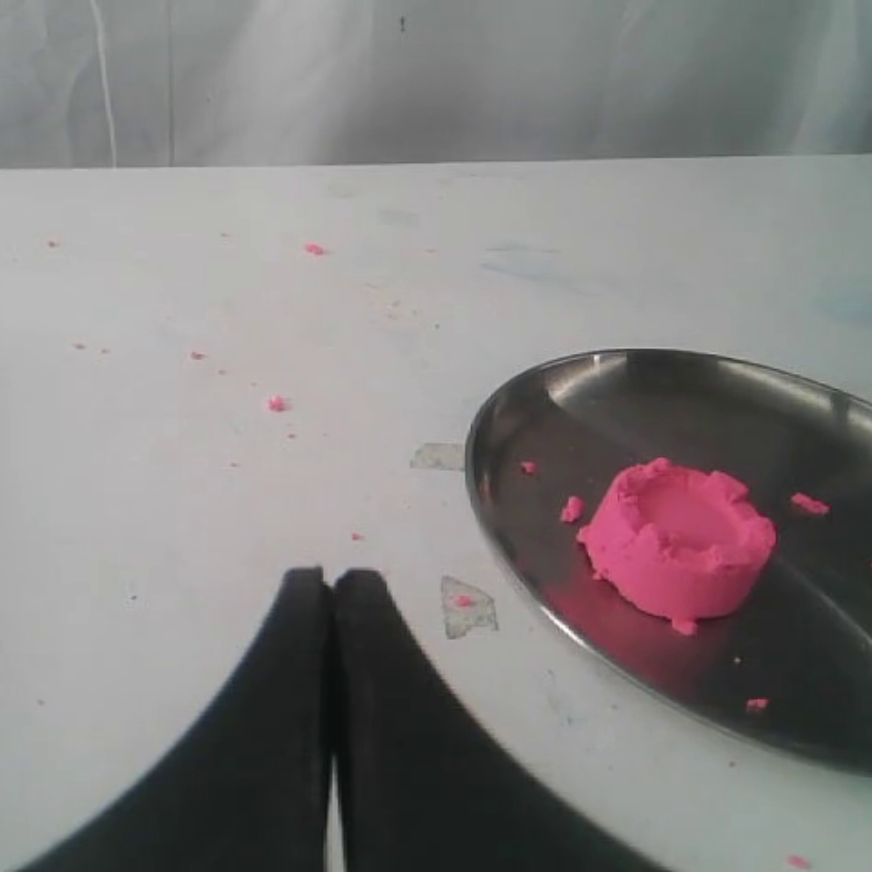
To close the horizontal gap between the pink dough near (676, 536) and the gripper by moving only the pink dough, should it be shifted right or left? left
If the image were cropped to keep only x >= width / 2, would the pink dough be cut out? no
